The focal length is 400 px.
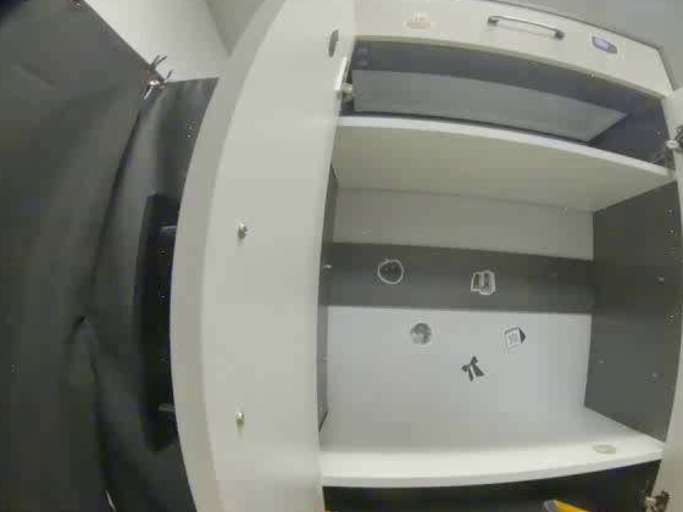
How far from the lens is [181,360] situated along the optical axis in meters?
0.14

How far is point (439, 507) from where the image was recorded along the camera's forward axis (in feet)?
1.72

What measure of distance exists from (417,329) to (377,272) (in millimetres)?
133

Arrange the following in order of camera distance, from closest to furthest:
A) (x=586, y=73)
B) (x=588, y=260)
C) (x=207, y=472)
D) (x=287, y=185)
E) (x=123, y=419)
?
1. (x=207, y=472)
2. (x=287, y=185)
3. (x=586, y=73)
4. (x=588, y=260)
5. (x=123, y=419)

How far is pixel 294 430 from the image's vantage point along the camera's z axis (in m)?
0.28

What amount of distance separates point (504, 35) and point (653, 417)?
0.71 m

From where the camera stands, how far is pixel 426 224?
0.69m

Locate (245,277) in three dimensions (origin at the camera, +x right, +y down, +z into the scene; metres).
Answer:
(-0.049, 0.011, 0.195)

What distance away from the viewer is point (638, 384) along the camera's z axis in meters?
0.45

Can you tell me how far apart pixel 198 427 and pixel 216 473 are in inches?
0.95

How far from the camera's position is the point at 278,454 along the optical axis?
0.23m

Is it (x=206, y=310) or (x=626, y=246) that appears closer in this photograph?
(x=206, y=310)

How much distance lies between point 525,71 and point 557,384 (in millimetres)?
631

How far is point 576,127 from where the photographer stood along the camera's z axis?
64.5cm

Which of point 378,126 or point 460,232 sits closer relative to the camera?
point 378,126

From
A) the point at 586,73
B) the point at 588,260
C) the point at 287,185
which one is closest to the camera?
the point at 287,185

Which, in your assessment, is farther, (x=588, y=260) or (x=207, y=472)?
(x=588, y=260)

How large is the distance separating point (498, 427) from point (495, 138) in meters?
0.49

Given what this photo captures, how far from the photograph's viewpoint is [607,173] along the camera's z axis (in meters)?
0.49

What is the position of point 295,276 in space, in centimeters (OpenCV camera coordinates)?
(-3.7, 1.7, 31.1)

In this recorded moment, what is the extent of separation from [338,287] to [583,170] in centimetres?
46.2

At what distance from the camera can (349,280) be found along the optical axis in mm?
679

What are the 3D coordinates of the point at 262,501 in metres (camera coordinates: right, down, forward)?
(-0.054, 0.152, 0.177)
